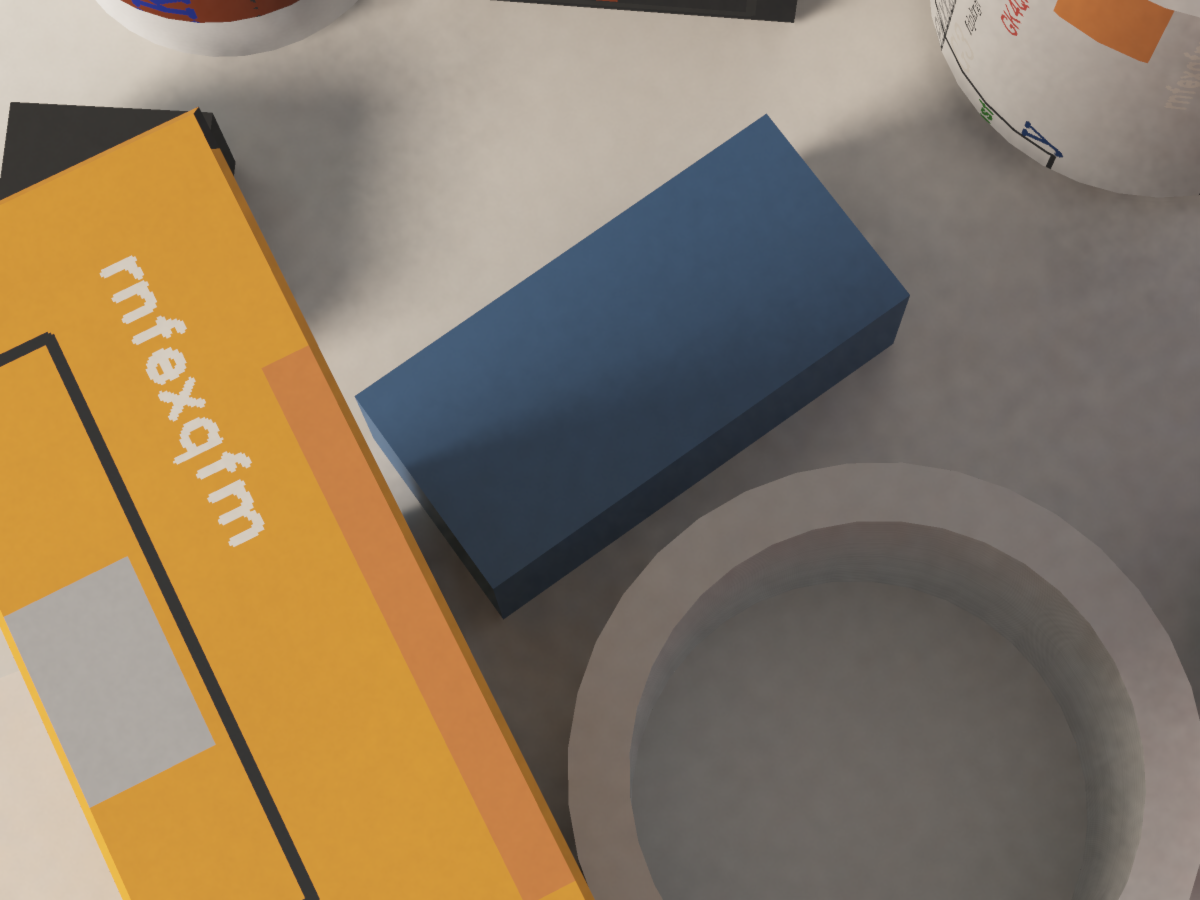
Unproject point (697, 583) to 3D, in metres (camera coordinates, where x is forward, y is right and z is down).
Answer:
(0.358, 0.015, 0.020)

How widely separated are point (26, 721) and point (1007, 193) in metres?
0.192

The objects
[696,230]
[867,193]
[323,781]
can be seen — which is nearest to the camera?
[323,781]

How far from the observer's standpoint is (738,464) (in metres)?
0.412

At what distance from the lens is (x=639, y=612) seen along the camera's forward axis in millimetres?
357

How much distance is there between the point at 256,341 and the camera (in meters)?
0.226

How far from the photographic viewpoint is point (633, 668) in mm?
355

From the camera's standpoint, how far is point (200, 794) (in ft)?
0.707

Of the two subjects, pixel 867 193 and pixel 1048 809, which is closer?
pixel 1048 809

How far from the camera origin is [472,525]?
1.252 ft

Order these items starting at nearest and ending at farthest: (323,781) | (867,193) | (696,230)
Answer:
(323,781), (696,230), (867,193)

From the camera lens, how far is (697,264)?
1.285 feet

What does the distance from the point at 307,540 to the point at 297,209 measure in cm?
21.2

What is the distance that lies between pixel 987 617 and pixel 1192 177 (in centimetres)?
8.3

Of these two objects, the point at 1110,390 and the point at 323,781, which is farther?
the point at 1110,390

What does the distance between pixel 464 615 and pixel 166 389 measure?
0.609 feet

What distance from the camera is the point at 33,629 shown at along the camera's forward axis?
219 millimetres

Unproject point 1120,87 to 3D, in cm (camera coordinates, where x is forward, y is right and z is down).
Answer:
(37.7, 8.2, -5.7)

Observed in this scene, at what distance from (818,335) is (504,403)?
52mm

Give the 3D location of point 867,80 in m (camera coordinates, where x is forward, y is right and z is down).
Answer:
(0.429, 0.048, -0.067)

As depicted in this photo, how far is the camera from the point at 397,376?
0.388 meters

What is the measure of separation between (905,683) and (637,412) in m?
0.066
